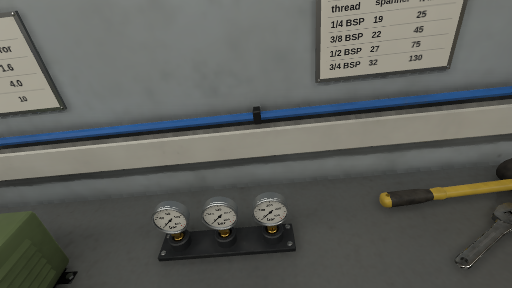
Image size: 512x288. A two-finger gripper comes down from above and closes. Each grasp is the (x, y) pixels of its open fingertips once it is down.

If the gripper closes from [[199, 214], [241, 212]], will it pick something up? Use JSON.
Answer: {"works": true}

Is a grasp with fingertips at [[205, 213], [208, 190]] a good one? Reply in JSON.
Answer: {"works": false, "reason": "finger_hits_object"}

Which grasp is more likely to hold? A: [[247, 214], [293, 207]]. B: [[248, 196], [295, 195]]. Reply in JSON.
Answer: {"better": "A", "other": "misses"}

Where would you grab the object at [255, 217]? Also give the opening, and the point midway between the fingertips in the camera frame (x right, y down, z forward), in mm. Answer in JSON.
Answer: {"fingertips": [[249, 210], [292, 211]], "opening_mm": 75, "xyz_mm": [26, 118, 481]}

